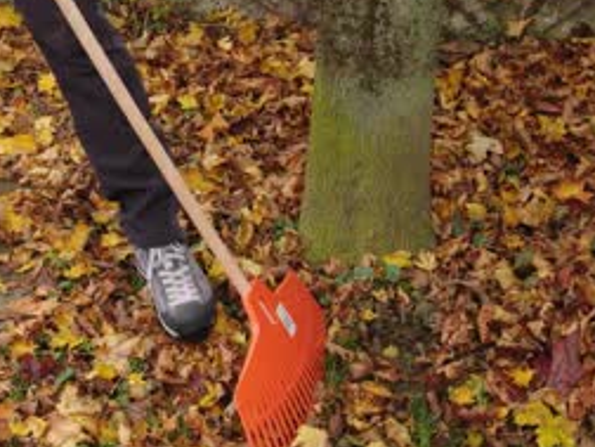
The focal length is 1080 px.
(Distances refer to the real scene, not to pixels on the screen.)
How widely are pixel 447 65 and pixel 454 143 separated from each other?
53 centimetres

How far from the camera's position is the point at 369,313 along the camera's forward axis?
2865 millimetres

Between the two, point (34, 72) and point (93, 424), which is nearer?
point (93, 424)

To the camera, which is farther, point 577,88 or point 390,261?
point 577,88

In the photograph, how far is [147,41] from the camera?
13.1ft

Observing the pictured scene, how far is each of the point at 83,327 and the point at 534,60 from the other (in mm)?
1980

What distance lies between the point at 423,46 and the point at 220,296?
86 centimetres

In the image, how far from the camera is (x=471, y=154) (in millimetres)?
3457

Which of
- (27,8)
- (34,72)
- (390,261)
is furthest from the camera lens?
(34,72)

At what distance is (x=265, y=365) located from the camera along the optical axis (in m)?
2.50

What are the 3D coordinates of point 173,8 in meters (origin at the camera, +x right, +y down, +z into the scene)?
(-0.48, -0.83, 4.12)

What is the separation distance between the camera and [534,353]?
2846 mm

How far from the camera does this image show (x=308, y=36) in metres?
4.02

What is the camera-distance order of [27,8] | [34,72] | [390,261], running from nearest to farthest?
[27,8] < [390,261] < [34,72]

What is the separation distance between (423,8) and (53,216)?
50.8 inches

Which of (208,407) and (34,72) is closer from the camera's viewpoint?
(208,407)

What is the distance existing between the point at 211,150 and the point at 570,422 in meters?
1.39

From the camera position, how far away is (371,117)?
2.74 m

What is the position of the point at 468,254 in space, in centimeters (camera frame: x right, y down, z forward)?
(48, 9, 309)

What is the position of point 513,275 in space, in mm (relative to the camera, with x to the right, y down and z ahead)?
(594, 143, 3049)

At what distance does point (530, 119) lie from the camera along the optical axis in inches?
144

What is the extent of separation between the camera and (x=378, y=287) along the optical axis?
116 inches

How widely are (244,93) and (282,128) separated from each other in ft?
0.84
